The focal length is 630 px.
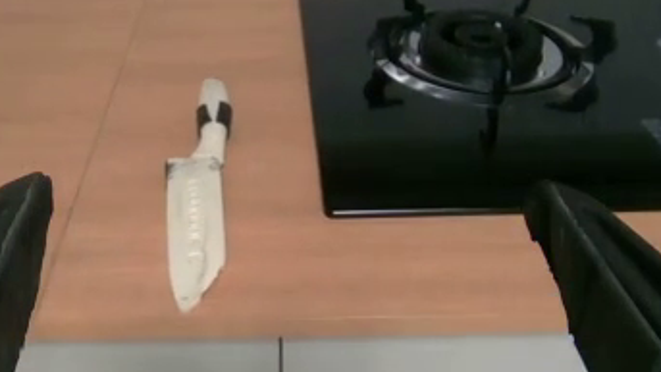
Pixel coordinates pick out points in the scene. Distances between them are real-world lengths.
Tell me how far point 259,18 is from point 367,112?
0.221 m

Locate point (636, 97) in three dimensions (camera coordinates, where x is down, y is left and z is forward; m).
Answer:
(-0.082, -0.281, 0.628)

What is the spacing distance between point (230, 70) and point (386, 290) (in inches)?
12.09

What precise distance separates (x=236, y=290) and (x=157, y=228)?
85mm

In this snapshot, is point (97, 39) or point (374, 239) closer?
point (374, 239)

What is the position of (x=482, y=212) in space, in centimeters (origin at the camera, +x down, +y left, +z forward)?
(2.1, -11.3, 49.9)

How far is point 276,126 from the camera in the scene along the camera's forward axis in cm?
56.9

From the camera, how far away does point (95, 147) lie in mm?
534

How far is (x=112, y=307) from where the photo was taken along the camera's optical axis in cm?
40.8

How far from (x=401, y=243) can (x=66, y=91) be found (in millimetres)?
364

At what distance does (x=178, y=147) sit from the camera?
540mm

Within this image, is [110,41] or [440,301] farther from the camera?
[110,41]

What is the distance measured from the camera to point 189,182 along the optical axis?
488mm

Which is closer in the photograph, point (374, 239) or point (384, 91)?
point (374, 239)

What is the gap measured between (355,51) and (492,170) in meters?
0.212

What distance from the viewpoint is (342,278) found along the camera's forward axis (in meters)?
0.444

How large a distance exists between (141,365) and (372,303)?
0.592ft

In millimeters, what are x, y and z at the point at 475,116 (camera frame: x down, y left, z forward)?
(-62, -127, 592)

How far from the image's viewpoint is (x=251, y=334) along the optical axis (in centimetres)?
42.3

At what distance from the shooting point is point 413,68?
2.110 ft

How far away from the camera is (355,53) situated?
663mm
